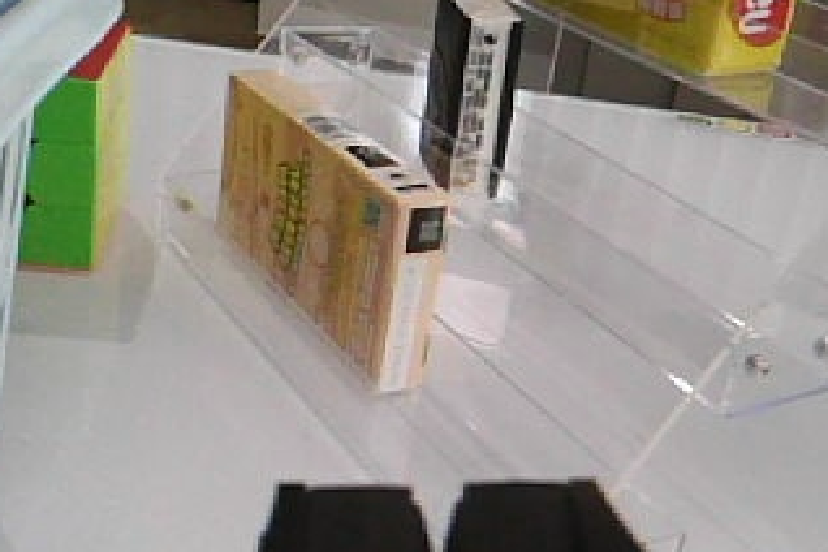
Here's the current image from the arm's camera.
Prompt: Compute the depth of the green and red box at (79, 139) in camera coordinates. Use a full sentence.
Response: The camera is separated from the green and red box at (79, 139) by 53.8 centimeters.

